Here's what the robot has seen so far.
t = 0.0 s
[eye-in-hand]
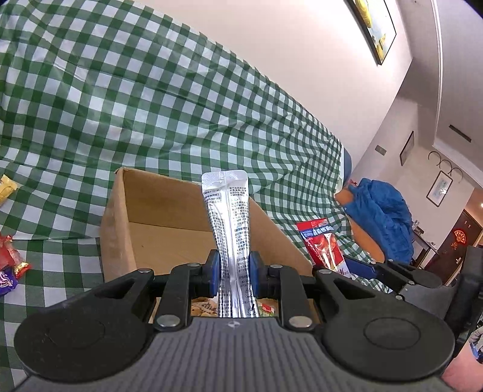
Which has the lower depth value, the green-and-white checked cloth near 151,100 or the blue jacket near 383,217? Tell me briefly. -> Closer: the green-and-white checked cloth
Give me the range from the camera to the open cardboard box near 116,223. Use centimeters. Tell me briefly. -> It's about 22.9 centimeters away.
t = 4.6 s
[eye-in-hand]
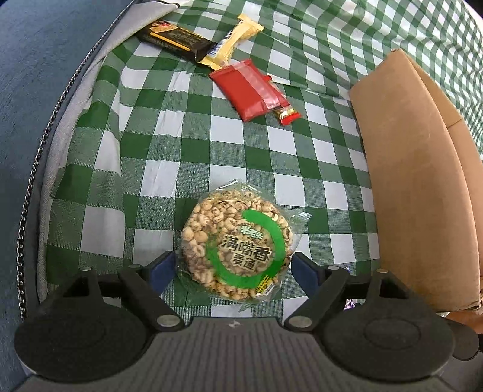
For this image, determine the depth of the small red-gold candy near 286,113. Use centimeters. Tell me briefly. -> Roughly 23.4 centimeters.
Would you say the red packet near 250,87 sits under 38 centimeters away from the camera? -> yes
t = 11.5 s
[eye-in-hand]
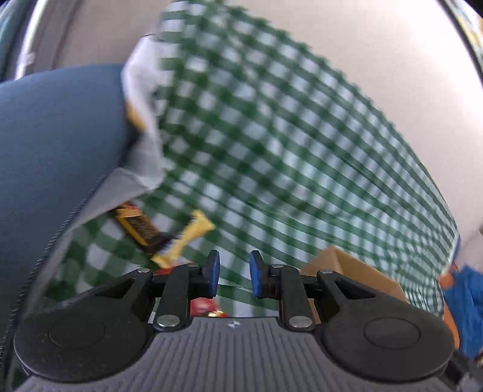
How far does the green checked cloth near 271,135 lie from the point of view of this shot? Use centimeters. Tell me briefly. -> Looks like 44.6 centimeters.
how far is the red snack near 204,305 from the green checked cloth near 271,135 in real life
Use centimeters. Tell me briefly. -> ~34.5 centimeters
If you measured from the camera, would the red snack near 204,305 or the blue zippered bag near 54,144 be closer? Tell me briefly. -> The nearer one is the blue zippered bag.
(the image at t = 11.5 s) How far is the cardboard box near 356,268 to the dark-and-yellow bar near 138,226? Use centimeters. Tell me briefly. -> That's roughly 38.3 centimeters.
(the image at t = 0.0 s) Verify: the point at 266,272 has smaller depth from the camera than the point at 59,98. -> yes
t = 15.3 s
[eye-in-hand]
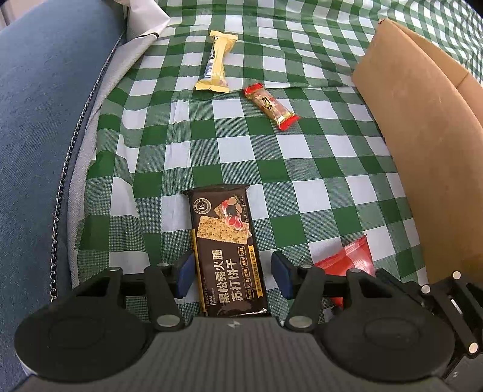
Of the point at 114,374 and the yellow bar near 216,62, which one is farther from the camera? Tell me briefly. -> It would be the yellow bar near 216,62.
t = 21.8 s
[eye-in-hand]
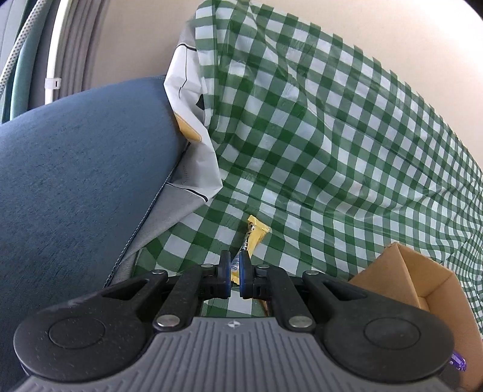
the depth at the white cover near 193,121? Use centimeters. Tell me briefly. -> Roughly 31.6 centimeters from the viewpoint.
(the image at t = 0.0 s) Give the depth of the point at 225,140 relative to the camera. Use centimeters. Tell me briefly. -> Roughly 65.4 centimeters from the viewpoint.
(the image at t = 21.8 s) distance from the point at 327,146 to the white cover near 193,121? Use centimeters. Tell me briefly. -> Close to 27.4 centimeters.
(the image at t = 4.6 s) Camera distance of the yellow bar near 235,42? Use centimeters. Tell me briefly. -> Roughly 21.8 centimeters from the viewpoint.
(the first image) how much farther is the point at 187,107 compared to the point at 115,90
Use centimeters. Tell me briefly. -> The point at 187,107 is farther by 13.3 centimeters.
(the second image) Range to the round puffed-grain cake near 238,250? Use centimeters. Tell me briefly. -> Roughly 13.0 centimeters.
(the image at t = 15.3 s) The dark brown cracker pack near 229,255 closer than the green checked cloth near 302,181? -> yes
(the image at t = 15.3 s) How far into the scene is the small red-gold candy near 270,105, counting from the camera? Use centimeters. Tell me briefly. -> 22.2 centimeters, roughly.
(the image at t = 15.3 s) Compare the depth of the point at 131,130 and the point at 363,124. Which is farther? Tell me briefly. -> The point at 363,124 lies farther out.
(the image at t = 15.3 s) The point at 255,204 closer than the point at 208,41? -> yes
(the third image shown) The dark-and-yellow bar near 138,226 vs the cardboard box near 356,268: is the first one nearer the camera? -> yes
